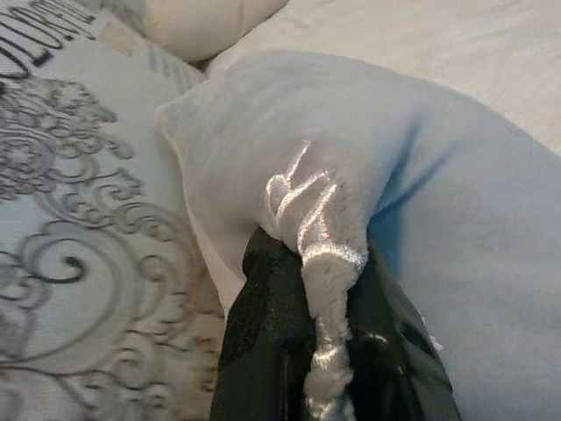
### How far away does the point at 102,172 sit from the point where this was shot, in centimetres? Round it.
Roughly 23 centimetres

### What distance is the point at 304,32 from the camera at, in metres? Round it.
Roughly 0.80 metres

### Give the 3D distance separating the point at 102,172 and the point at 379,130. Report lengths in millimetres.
Roughly 191 millimetres

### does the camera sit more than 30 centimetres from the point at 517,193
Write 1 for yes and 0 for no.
0

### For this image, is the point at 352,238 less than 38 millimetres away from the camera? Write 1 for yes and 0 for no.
0

